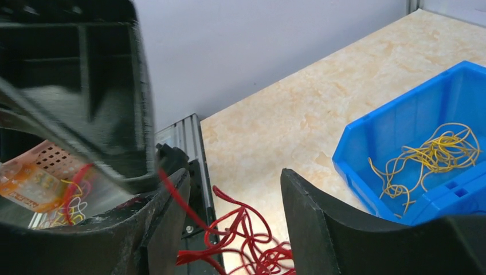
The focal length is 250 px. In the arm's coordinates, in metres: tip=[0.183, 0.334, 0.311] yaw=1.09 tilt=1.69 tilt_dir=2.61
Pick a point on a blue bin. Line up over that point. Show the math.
Blue bin: pixel (447, 100)
Spot straight below the gripper: below the image
Gap right in the image ≈ 0.274 m
Gap up in the image ≈ 0.238 m
Image right, in the arm's axes = (cos(yaw), sin(yaw)) = (cos(1.09), sin(1.09)) = (0.462, 0.887)
Image up, in the arm's axes = (-sin(yaw), cos(yaw)) = (-0.887, 0.462)
Move = gap right × image right + gap up × image up = 0.274 × (0.462, 0.887) + 0.238 × (-0.887, 0.462) = (-0.085, 0.353) m
Target = tip + move = (0.183, 0.334) + (-0.085, 0.353) = (0.098, 0.687) m
Length of the move = √((-0.085)² + 0.353²) = 0.363 m
Lined up to begin with (within 0.02 m)? 0.363 ≥ 0.02, so no
